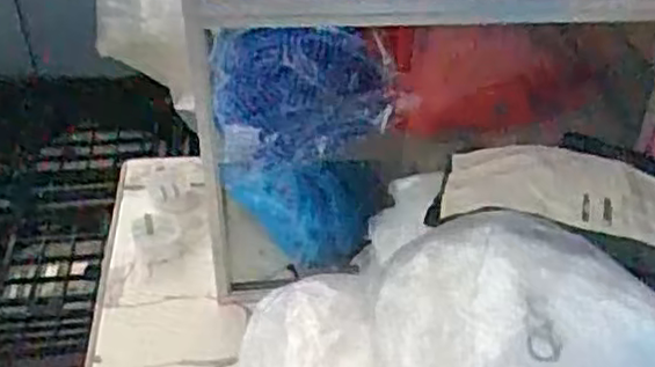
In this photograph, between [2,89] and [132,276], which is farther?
[2,89]

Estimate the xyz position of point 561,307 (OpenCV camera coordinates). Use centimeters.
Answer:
(14.0, 7.4, 44.6)

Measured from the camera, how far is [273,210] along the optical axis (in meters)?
0.844

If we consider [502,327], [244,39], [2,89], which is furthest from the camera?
[2,89]

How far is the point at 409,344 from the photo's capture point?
1.650 feet

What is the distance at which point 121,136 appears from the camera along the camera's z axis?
2.353 meters

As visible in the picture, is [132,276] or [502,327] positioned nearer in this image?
[502,327]

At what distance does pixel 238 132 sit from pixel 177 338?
0.693 ft

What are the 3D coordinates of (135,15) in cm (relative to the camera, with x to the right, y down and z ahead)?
(-22.2, -19.6, 95.4)

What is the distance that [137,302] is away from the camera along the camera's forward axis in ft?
2.653

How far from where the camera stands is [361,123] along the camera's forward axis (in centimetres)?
72.1

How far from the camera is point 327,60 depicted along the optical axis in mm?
814

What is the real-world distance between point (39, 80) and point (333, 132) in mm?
1952

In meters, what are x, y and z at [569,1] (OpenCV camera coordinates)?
(0.207, -0.155, 0.651)

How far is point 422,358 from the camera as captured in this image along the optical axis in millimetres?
485

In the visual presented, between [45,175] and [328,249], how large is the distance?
1614 millimetres

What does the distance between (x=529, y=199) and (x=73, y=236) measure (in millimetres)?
1648

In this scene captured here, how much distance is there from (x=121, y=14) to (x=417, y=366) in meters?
0.637

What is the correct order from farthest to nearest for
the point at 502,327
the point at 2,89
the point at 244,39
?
1. the point at 2,89
2. the point at 244,39
3. the point at 502,327

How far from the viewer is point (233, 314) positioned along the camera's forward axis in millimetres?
789

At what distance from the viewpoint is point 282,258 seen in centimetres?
85.9

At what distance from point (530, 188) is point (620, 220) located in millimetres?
73
